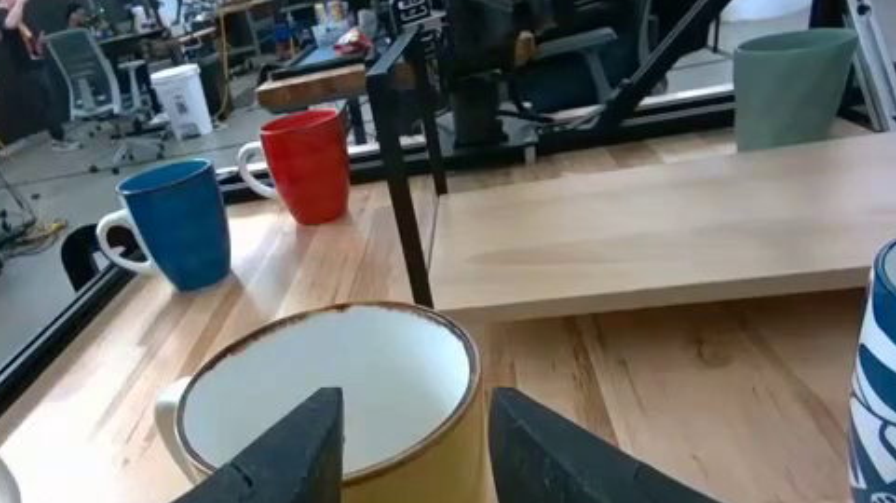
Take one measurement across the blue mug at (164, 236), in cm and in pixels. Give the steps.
True span ≈ 11.7 cm
Edge pixels: (147, 169), (177, 287)
Span in the image = √((177 − 147)² + (287 − 169)²) = 122 px
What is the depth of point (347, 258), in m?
0.56
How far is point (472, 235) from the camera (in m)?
0.43
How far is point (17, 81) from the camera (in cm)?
488.3
